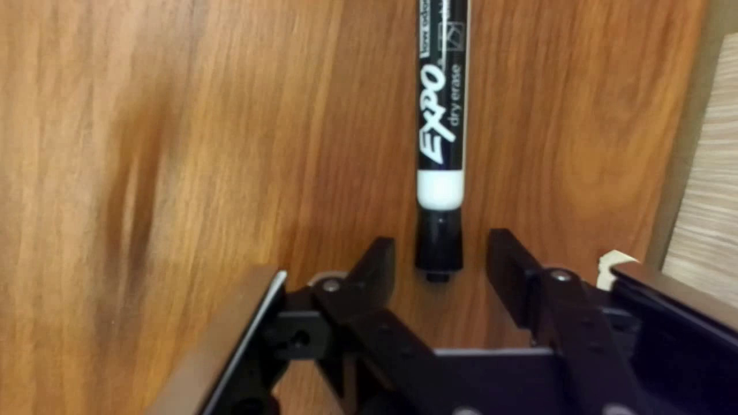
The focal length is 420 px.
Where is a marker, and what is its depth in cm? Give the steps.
Location: (443, 109)
Edges: (418, 141), (464, 141)
Size in pixels = 464 − 418 = 46 px
Physical size ≈ 1.6 cm
Depth = focal length × physical size / size in pixels = 420 × 1.6 / 46 = 14.6 cm
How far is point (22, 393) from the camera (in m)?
0.14
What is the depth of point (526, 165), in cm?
16.2
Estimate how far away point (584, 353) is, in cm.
8.3
